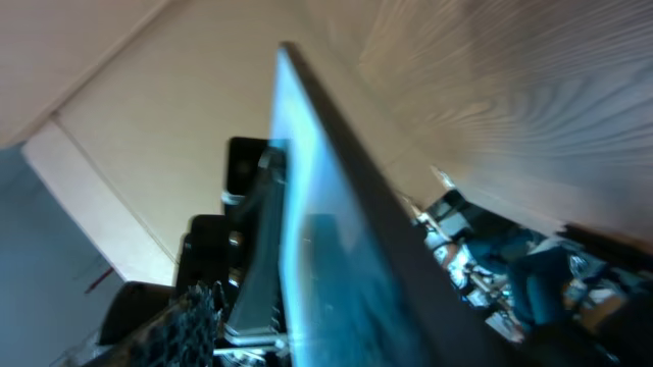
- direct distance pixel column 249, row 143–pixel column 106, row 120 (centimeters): 80
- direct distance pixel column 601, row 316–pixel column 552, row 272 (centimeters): 155
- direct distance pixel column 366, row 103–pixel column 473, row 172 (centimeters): 34
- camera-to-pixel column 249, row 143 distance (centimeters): 22
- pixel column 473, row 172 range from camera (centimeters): 58
